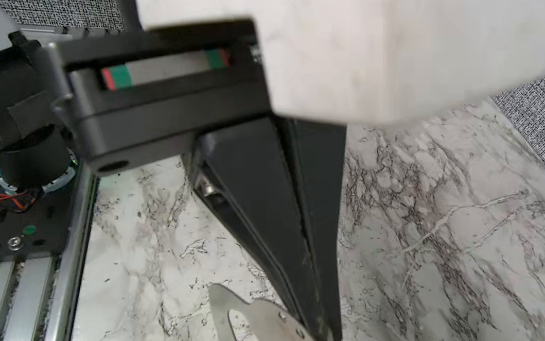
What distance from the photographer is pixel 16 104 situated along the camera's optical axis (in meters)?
0.34

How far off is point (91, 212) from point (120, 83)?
0.38 metres

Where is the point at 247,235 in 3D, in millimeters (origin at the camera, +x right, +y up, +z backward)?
(-7, -20, -114)

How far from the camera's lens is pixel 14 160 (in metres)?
0.39

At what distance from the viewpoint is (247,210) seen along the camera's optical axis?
0.336ft

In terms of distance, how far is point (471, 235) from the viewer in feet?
1.44

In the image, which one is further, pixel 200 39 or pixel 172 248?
pixel 172 248

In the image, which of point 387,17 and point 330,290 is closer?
point 387,17

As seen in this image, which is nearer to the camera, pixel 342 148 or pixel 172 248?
pixel 342 148

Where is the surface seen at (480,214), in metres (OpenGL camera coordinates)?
(0.308, -0.061, -0.464)

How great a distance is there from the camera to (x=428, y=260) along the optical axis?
1.341ft

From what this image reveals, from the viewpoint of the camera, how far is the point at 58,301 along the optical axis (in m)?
0.36

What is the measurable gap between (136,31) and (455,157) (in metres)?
0.56

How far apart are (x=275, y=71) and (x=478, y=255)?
474 millimetres

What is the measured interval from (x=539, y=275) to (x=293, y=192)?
475mm

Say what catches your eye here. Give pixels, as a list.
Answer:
- keyring [267, 330]

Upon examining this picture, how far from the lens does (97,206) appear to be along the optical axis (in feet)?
1.41

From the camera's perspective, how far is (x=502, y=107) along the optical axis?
0.66 metres
